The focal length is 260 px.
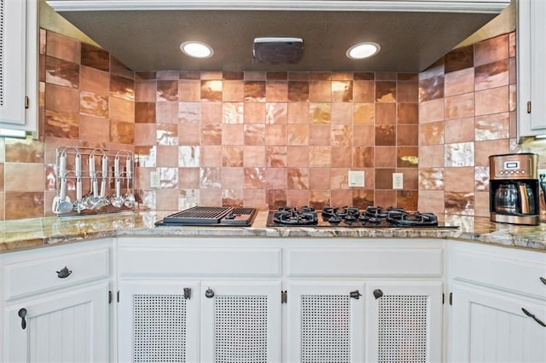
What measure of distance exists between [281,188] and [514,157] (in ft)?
4.11

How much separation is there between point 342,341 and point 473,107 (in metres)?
1.55

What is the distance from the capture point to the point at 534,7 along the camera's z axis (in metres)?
1.34

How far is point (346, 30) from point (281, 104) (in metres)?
0.62

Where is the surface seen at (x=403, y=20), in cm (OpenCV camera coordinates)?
(63, -78, 128)

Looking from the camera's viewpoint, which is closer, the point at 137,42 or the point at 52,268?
the point at 52,268

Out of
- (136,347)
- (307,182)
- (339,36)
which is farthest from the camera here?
(307,182)

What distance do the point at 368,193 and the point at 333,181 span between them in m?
0.26

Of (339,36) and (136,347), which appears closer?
(136,347)

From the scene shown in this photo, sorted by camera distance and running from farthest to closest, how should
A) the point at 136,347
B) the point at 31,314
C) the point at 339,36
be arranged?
1. the point at 339,36
2. the point at 136,347
3. the point at 31,314

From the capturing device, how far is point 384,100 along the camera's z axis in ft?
6.01

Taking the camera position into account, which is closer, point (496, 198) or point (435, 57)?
point (496, 198)

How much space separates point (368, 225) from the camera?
1.22 m

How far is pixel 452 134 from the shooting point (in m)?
1.69

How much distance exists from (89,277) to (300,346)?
96 cm

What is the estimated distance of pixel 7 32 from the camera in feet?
4.12

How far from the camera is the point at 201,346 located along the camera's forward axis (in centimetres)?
117

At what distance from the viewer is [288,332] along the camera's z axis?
117 centimetres

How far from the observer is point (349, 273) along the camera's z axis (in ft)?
3.82

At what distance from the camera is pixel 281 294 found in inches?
46.1

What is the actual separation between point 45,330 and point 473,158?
2.32 meters

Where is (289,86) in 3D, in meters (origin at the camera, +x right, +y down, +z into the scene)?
(0.12, -0.66, 1.83)

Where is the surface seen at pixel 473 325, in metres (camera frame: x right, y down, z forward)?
(0.84, 0.60, 1.10)
